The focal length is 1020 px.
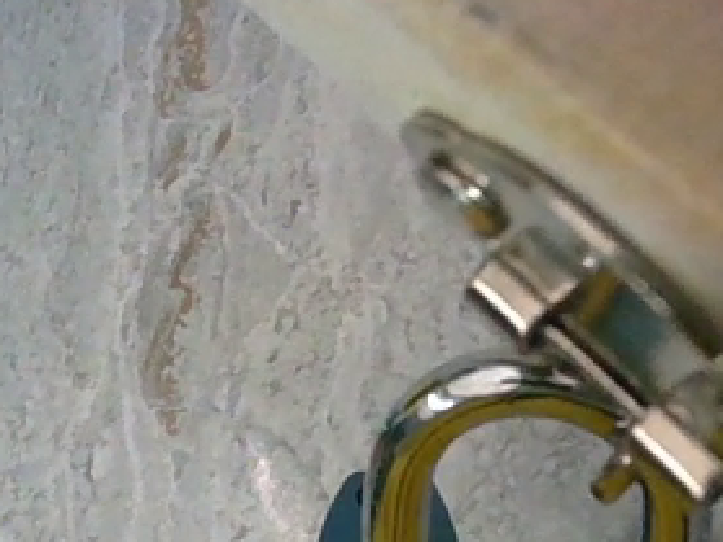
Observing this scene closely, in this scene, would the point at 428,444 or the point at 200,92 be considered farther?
the point at 200,92

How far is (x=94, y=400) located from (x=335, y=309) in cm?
4.4

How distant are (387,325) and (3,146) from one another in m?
0.088

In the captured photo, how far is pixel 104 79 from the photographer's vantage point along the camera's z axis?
0.175 m

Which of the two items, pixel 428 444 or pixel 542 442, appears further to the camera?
pixel 542 442

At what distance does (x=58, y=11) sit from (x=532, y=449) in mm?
121

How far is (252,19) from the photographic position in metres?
0.162

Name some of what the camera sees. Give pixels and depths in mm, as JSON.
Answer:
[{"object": "small metal hasp", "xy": [625, 341], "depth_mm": 54}]

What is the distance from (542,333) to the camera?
0.180ft

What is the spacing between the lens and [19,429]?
0.161m

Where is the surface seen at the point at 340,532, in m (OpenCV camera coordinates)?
(-0.002, 0.021, 0.080)

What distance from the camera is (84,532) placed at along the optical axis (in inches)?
5.88

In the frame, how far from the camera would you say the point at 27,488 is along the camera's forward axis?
6.19 inches

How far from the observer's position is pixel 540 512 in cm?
11.7

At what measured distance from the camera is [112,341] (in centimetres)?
15.7

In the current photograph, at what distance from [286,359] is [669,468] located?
3.63 inches

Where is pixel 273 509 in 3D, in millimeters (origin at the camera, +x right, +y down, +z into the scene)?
(-12, 32, 135)

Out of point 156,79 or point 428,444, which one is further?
point 156,79
